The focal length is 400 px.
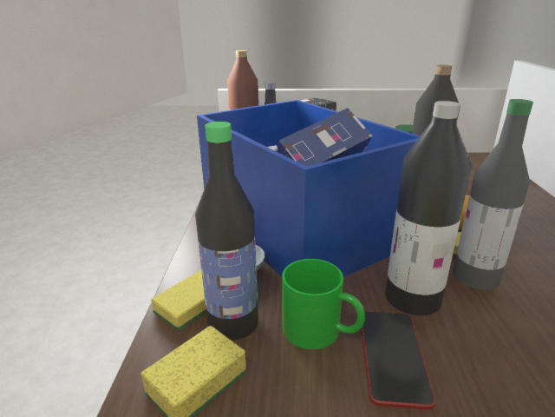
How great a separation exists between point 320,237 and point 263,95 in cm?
75.6

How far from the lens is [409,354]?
0.540 metres

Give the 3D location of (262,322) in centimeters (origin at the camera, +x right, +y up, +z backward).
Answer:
(-2.3, -17.1, -60.8)

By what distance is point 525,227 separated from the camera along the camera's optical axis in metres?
0.856

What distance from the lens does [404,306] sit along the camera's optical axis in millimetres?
620

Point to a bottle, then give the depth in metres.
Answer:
(428, 215), 0.543 metres

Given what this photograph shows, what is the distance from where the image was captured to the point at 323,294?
0.520 metres

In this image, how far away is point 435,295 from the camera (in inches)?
23.83

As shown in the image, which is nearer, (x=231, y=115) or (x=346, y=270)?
(x=346, y=270)

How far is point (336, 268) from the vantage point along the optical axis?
56.9 cm

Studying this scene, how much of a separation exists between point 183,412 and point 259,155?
386 millimetres

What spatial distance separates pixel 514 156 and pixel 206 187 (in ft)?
1.449

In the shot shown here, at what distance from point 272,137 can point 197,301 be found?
481mm

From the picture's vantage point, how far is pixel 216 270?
1.718 feet

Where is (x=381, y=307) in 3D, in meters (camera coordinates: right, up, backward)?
(0.164, -0.155, -0.636)

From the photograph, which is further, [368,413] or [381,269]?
[381,269]

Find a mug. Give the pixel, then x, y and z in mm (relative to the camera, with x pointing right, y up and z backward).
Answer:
(315,311), at (49, -135, -530)

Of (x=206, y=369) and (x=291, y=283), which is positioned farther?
(x=291, y=283)

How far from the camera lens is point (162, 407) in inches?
18.36
